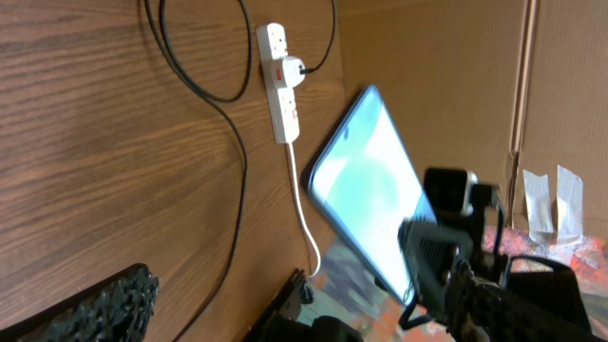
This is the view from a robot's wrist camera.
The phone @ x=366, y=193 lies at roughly 18 cm from the camera.
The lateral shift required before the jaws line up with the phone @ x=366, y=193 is 4 cm right.
